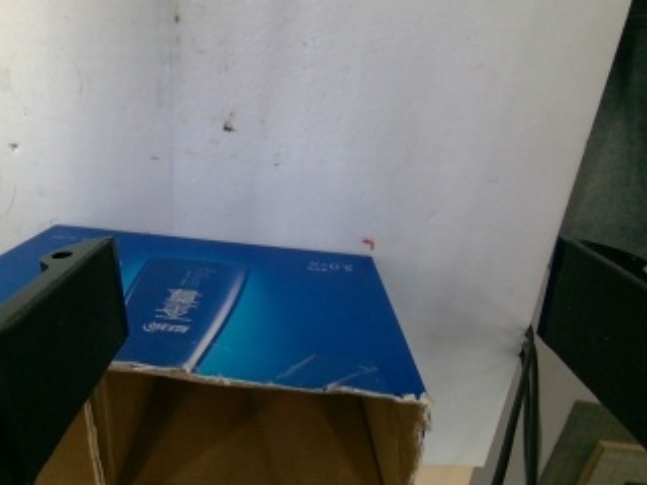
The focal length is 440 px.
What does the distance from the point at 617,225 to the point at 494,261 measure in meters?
0.148

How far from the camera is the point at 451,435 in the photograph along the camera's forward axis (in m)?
0.418

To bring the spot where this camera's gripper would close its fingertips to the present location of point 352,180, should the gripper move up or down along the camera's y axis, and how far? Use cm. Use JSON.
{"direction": "up", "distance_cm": 5.3}

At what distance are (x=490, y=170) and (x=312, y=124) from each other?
0.445 feet

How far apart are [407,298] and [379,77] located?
0.563 feet

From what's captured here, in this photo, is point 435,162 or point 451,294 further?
point 451,294

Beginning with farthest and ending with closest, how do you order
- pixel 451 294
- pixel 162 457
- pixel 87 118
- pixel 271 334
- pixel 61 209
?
pixel 451 294, pixel 61 209, pixel 87 118, pixel 162 457, pixel 271 334

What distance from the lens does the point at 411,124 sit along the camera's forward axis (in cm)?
31.5

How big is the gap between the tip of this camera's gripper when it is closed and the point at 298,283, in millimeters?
171

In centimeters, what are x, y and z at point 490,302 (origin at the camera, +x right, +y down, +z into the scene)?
(13.6, 4.9, 37.0)

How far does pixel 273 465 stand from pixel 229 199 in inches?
7.27

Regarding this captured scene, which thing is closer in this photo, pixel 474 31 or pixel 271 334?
pixel 271 334

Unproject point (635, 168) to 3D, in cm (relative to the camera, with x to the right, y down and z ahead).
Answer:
(27.5, -6.5, 40.4)

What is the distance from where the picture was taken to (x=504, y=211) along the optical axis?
34.3cm

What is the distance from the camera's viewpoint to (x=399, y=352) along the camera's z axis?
0.736ft

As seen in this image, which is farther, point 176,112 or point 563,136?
point 563,136

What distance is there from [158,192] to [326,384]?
201 mm

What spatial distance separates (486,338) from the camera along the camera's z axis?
0.382m

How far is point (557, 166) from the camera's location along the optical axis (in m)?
0.334

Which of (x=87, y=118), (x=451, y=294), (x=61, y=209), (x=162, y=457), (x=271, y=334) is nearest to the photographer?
(x=271, y=334)

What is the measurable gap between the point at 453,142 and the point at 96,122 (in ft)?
0.833

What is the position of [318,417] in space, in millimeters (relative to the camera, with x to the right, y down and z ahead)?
(-4, 124, 310)

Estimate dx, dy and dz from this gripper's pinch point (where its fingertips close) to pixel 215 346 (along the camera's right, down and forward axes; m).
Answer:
(-0.053, 0.042, 0.091)

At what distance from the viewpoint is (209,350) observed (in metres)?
0.201

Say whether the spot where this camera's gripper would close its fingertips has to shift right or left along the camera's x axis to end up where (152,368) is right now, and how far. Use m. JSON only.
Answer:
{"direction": "left", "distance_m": 0.075}

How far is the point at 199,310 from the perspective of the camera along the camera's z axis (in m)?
0.234

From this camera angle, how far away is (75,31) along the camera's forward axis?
276 millimetres
